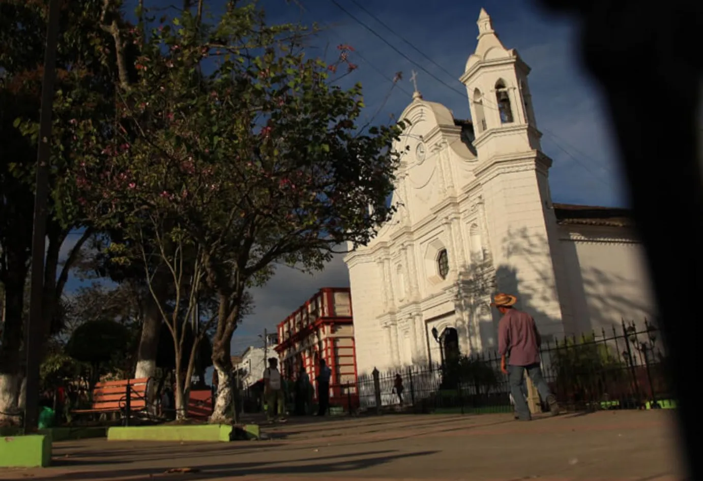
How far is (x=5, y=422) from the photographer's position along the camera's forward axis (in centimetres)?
1353

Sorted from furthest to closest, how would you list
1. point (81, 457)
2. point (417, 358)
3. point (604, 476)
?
point (417, 358) → point (81, 457) → point (604, 476)

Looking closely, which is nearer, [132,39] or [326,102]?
[326,102]

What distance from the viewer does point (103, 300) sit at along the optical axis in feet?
100

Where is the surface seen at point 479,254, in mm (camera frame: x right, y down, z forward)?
(4608, 520, 23219)

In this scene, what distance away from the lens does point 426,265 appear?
26594 mm

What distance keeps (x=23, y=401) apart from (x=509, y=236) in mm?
14640

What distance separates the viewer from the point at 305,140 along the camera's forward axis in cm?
949

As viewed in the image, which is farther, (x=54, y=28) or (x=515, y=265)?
(x=515, y=265)

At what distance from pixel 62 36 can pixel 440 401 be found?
529 inches

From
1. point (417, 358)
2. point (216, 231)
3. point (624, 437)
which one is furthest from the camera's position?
point (417, 358)

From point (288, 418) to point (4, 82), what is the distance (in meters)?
12.0

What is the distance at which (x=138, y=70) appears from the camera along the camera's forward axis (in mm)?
11469

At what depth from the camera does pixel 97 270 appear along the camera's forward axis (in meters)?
19.2

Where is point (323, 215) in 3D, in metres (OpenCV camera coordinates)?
(-0.47, -0.42, 10.86)

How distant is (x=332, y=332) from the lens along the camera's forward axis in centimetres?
3438

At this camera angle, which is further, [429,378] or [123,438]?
[429,378]

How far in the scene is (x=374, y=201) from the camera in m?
11.4

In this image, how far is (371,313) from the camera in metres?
29.7

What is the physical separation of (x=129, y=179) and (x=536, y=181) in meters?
14.3

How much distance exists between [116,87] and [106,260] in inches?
313

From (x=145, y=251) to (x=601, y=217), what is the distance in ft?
51.7

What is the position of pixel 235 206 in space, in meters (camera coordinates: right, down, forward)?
(-1.83, -0.54, 10.20)
